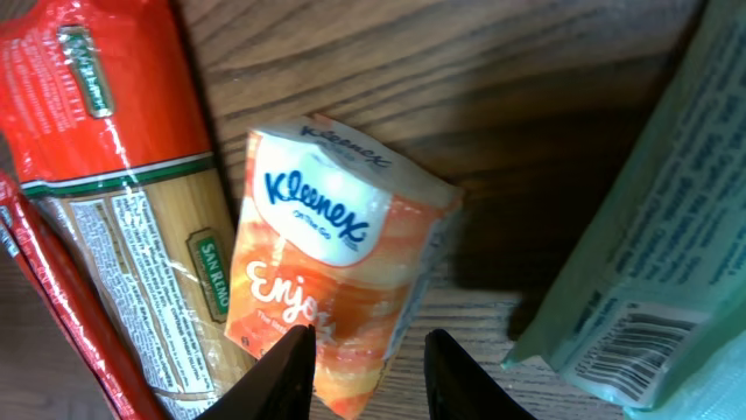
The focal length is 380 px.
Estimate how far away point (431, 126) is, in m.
0.099
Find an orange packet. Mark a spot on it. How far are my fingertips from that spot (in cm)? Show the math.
Where the fingertips would meet: at (368, 347), depth ≈ 9.5 cm
Orange packet: at (347, 211), depth ≈ 8.9 cm
Forward = object depth - fingertip depth = 8.9 - 9.5 = -0.6 cm
Right of the fingertips ≈ -0.5 cm
Down from the fingertips ≈ -3.4 cm
Straight-line distance = sqrt(forward^2 + right^2 + down^2) = sqrt((-0.6)^2 + (-0.5)^2 + (-3.4)^2) = 3.5 cm
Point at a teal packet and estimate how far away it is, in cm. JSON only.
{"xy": [635, 330], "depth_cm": 7.2}
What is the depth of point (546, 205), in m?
0.093
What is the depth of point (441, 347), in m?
0.081
